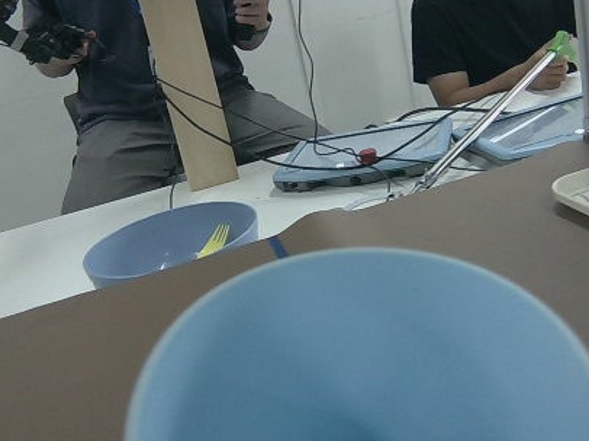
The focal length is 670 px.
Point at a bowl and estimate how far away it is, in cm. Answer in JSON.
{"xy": [164, 240], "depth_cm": 82.9}
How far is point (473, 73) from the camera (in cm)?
172.2
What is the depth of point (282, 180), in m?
1.120
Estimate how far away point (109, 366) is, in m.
0.500
